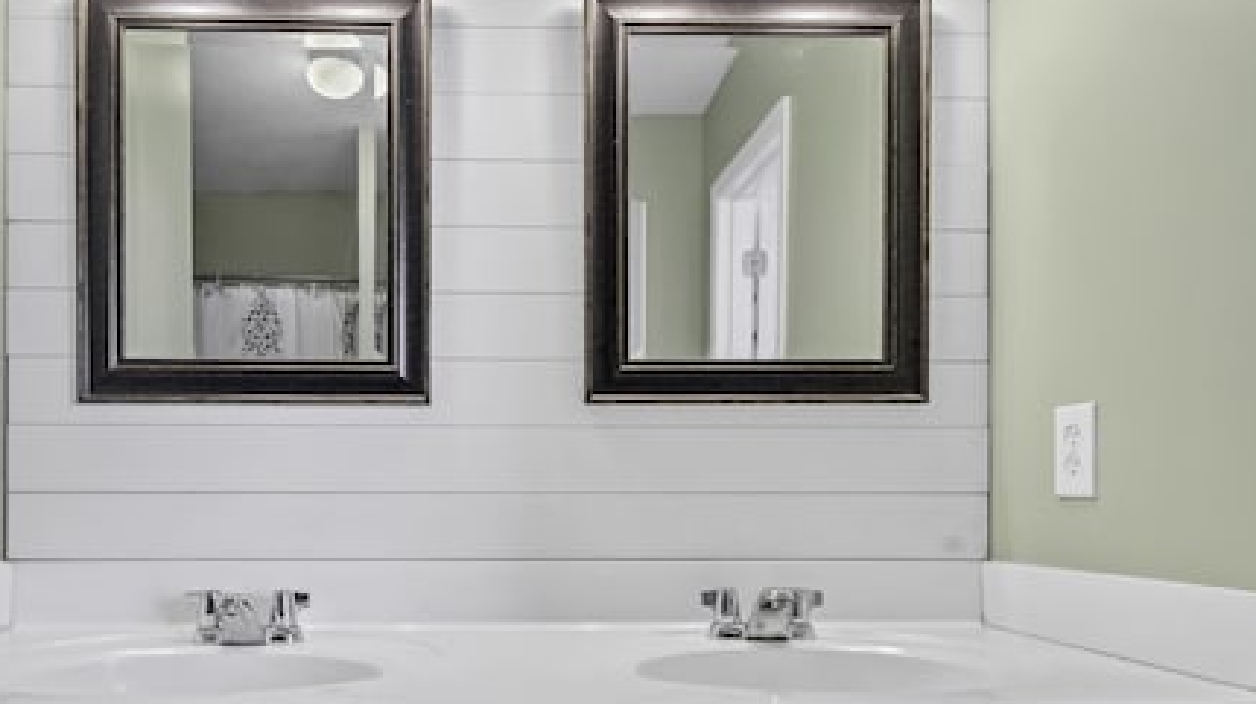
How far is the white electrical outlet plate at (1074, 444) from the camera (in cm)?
140.0
